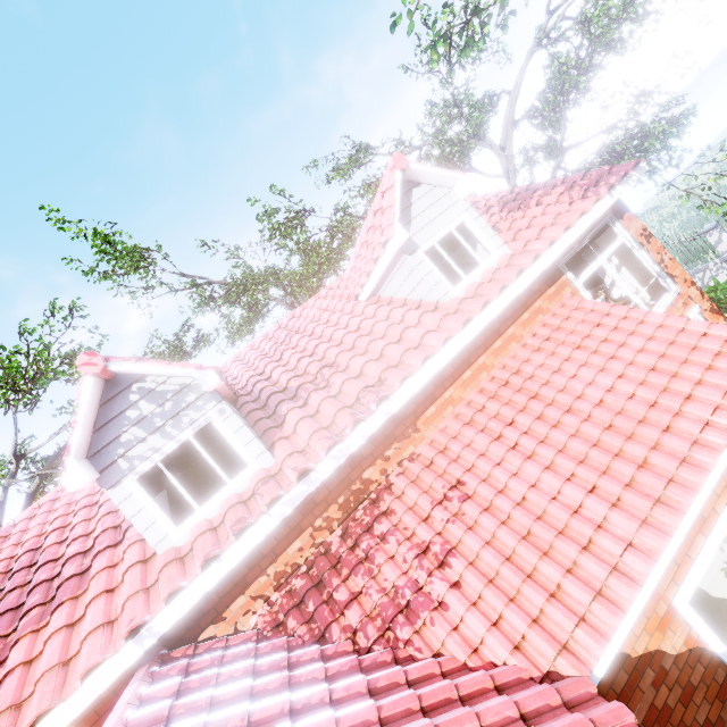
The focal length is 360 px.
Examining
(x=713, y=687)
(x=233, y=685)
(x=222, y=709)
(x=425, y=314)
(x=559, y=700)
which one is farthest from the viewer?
(x=425, y=314)

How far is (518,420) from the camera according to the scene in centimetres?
573

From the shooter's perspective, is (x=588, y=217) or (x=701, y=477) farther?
(x=588, y=217)

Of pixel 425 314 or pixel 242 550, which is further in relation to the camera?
pixel 425 314

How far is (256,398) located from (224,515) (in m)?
2.89

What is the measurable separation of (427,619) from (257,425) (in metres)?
3.93

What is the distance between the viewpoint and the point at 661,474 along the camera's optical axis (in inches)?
177

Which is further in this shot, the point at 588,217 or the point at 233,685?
the point at 588,217

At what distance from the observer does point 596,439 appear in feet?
16.7

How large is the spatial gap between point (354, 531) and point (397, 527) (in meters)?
0.64

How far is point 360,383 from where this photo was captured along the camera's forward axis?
595 cm

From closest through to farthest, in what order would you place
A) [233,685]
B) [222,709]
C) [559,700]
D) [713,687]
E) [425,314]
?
[559,700] → [222,709] → [233,685] → [713,687] → [425,314]

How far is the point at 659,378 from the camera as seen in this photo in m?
5.36

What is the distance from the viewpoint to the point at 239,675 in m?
4.00

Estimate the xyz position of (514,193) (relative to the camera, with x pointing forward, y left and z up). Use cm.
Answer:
(1012, -419, 473)

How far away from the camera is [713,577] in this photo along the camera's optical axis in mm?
6195

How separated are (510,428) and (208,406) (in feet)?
15.2

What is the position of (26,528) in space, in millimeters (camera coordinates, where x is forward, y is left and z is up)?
(7848, 7271, -3568)

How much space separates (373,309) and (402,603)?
5.52m

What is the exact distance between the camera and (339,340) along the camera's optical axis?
7805 mm

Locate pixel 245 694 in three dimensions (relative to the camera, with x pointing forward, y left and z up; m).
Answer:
(3.68, 1.19, -3.35)

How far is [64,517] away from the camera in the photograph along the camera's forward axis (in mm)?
7270

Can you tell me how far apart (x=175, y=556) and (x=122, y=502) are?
105 cm
